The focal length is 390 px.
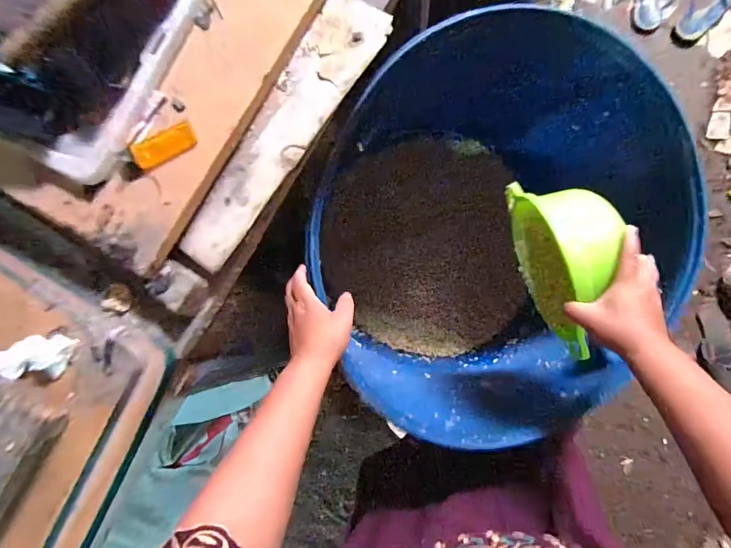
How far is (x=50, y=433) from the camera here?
15.45 inches

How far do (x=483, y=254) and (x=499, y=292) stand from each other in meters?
0.11

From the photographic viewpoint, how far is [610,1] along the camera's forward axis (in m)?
1.20

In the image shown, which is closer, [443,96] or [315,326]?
[315,326]

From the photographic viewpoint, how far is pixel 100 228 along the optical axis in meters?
0.41

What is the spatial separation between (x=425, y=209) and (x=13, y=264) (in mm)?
849

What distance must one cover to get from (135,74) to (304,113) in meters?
0.17

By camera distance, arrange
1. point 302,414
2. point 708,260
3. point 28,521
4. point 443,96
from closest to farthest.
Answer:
1. point 302,414
2. point 28,521
3. point 443,96
4. point 708,260

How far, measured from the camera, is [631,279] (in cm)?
42.2

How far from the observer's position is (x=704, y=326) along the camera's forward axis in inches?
41.55

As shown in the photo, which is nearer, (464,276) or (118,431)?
(118,431)

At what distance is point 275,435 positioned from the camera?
0.34 metres

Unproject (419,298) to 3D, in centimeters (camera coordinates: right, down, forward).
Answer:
(15.2, 6.8, 107.3)

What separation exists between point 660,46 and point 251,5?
4.362ft

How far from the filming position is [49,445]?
0.40m

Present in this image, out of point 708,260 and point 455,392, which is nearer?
point 455,392

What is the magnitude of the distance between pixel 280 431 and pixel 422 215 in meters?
0.83

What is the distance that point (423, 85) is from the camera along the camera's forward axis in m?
0.97

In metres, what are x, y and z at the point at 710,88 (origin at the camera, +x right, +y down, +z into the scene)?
(1.015, -0.546, 1.122)

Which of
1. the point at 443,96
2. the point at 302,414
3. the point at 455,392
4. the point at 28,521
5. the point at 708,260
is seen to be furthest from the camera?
the point at 708,260

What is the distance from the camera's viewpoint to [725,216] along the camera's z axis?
3.409 ft

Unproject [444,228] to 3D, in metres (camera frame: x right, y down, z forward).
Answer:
(0.220, -0.124, 1.077)

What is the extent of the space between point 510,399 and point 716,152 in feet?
3.49
